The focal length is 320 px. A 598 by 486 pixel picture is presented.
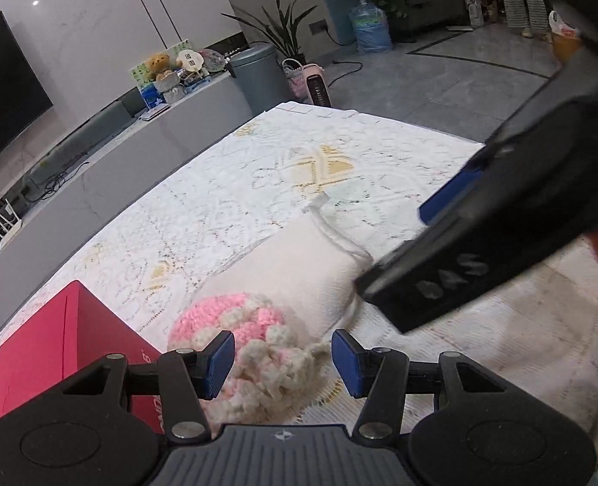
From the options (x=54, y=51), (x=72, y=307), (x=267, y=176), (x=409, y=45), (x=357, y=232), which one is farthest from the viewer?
(x=409, y=45)

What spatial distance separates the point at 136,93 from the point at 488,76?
1919 millimetres

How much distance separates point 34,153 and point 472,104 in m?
2.15

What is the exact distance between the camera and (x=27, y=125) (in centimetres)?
107.1

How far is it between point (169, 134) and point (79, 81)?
2.023ft

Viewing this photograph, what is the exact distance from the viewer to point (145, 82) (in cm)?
142.1

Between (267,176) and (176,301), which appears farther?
(267,176)

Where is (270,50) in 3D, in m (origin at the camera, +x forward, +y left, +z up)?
(1.341, 0.125, 0.940)

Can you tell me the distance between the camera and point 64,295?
0.446 ft

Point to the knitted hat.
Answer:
[240, 339]

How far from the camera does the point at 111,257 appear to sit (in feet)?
1.19

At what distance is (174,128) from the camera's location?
144.7cm

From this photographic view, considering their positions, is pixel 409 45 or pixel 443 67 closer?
pixel 443 67

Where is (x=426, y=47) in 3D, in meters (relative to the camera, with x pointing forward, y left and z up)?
(1.896, -0.954, 1.451)

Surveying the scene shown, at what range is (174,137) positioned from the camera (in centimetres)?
147.2

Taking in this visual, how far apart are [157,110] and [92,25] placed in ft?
2.15

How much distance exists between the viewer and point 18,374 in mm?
97

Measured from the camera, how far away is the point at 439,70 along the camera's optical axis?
1500mm
